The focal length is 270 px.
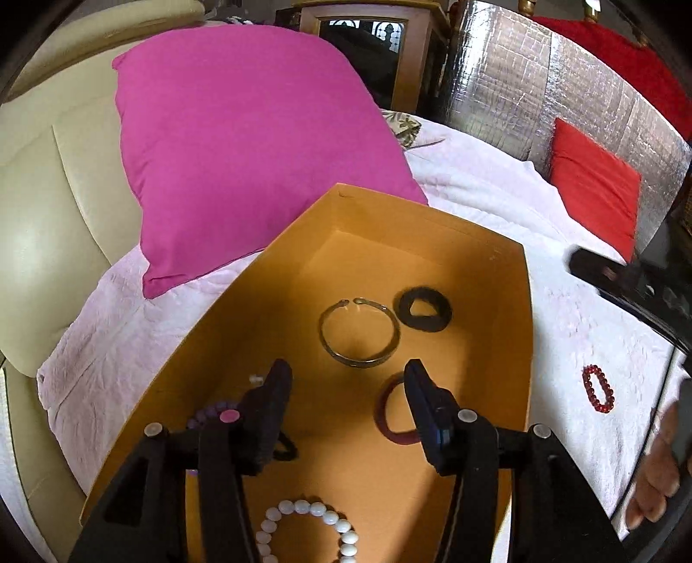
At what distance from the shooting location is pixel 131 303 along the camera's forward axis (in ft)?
0.683

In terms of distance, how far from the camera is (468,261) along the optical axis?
0.252m

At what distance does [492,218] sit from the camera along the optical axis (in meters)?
0.391

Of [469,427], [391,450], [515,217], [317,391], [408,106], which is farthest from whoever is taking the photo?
[408,106]

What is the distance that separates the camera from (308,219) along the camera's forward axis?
22.5 cm

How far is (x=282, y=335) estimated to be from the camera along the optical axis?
0.203m

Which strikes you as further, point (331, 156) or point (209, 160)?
point (331, 156)

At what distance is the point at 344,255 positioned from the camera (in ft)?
0.883

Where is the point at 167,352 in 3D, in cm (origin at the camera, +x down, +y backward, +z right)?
(4.7, -18.8, -15.3)

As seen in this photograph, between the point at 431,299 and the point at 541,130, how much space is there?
0.882 metres

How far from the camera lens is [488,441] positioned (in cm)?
6.0

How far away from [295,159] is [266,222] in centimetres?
7.0

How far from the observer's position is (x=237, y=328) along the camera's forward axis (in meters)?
0.179

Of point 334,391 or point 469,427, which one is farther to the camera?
point 334,391

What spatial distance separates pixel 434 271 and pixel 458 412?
0.678 ft

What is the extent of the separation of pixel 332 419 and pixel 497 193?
18.52 inches

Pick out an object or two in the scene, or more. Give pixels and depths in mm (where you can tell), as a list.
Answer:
- red bead bracelet (597, 389)
- purple bead bracelet (212, 412)
- silver foil wall (519, 86)
- open orange box (489, 255): 234 mm
- maroon bangle (391, 412)
- white bead bracelet (309, 519)

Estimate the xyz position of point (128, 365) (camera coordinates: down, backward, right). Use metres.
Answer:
(0.060, -0.173, -0.194)
